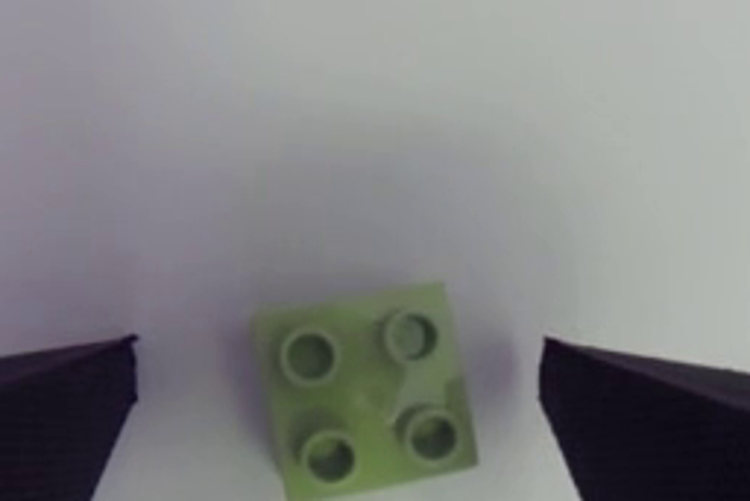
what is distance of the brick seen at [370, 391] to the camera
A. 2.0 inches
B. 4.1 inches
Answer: B
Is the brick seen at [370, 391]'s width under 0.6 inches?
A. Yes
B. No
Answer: B
